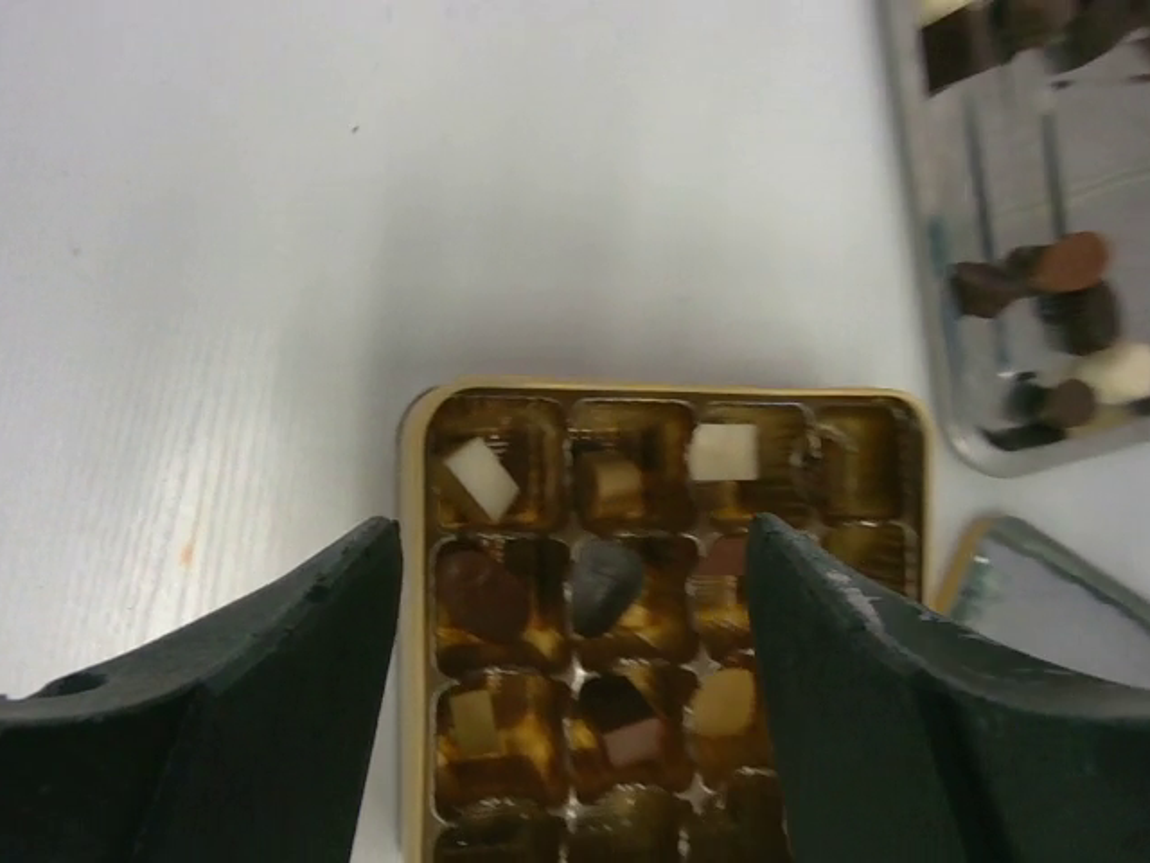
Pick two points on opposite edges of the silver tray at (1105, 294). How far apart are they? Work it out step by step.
Physical size ≈ 18.8 cm
Endpoints: (1105, 56), (1105, 450)
Size in the image = 450 - 56 = 394 px
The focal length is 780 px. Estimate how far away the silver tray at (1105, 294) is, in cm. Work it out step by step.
Distance = focal length × physical size / size in the image = 780 × 18.8 / 394 = 37.2 cm
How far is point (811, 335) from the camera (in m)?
0.322
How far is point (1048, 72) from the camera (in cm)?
35.6
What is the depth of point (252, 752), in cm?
7.9
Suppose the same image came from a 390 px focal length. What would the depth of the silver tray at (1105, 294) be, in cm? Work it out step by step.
Distance = focal length × physical size / size in the image = 390 × 18.8 / 394 = 18.6 cm
